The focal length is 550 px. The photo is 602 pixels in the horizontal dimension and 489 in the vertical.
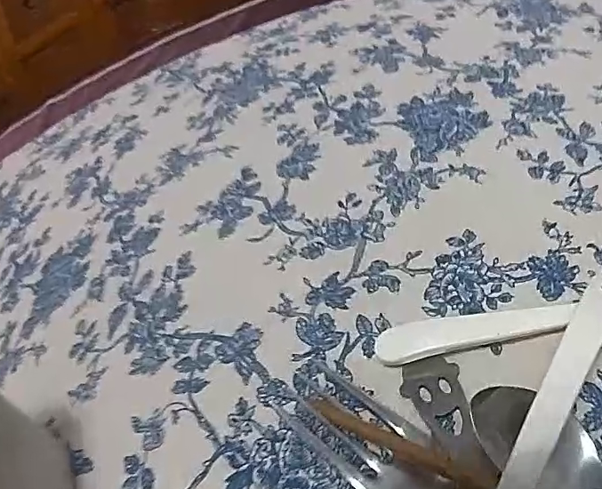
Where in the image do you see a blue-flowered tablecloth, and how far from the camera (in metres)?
(372, 143), 0.286 metres

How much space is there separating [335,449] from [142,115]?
0.353 meters

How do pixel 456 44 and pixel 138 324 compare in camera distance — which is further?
pixel 456 44

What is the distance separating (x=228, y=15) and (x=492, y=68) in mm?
797

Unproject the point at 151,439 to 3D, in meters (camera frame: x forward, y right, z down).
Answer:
(0.195, -0.060, 0.069)

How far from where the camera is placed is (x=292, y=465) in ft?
0.548

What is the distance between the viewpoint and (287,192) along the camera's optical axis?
276mm

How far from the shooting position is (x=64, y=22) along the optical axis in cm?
102.9

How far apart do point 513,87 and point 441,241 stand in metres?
0.137

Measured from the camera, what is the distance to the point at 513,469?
0.405 ft

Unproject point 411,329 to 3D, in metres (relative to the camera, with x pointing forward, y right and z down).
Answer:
(0.188, 0.039, 0.030)

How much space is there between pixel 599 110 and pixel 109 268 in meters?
0.273

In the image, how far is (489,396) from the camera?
0.155 metres

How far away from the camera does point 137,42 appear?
1.069 metres

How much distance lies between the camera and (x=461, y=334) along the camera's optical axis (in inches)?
7.08

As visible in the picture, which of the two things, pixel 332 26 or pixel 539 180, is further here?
pixel 332 26

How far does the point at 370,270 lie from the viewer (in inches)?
8.59

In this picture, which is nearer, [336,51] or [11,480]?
[11,480]
